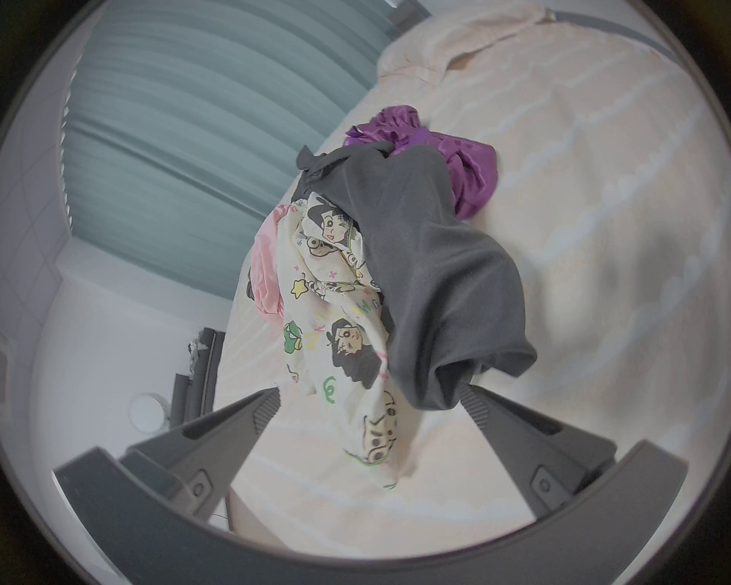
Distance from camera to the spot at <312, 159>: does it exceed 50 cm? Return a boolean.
false
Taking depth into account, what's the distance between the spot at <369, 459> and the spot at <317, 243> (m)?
0.199 m
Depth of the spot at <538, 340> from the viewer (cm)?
9.8 cm
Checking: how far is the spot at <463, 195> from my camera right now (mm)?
153 mm
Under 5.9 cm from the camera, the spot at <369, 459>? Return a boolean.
false
